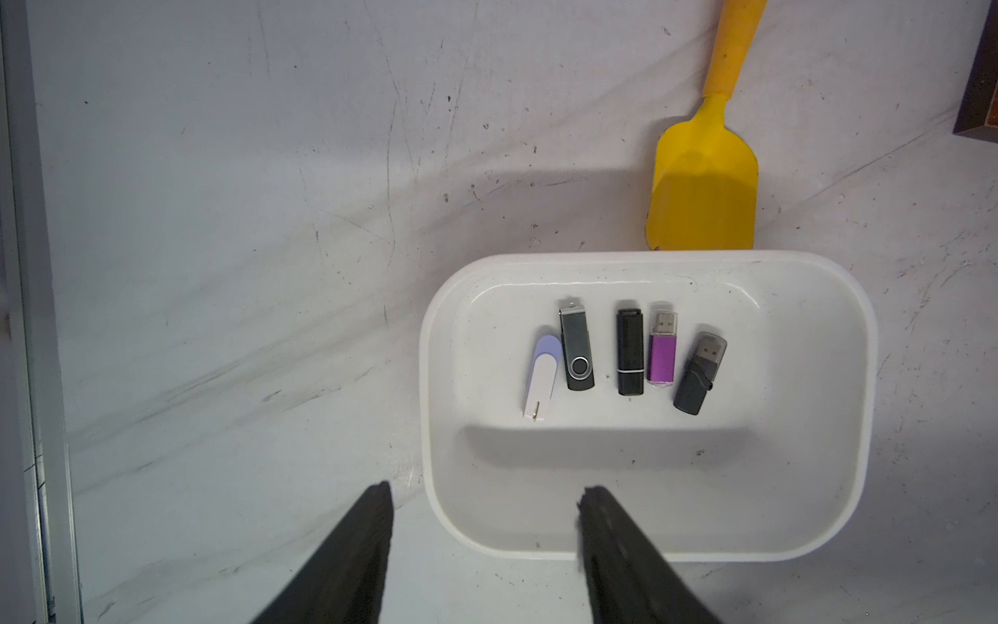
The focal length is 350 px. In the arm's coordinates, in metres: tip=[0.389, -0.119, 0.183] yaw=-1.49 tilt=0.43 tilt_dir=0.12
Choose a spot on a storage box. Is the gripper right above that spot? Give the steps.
Storage box: at (859, 410)
Where the gripper would land: (496, 371)
Error right in the image ≈ 0.200 m
Error up in the image ≈ -0.008 m
Image right, in the arm's axes = (cos(yaw), sin(yaw)) = (cos(-1.49), sin(-1.49)) = (0.081, -0.997)
Image up, in the arm's axes = (-sin(yaw), cos(yaw)) = (0.997, 0.081)
Move = error right × image right + error up × image up = 0.200 × (0.081, -0.997) + (-0.008) × (0.997, 0.081) = (0.008, -0.200) m
New position = tip + move = (0.389, -0.119) + (0.008, -0.200) = (0.397, -0.319) m
Distance to move = √(0.008² + (-0.200)²) = 0.200 m
Lined up (within 0.02 m)? 0.200 ≥ 0.02, so no
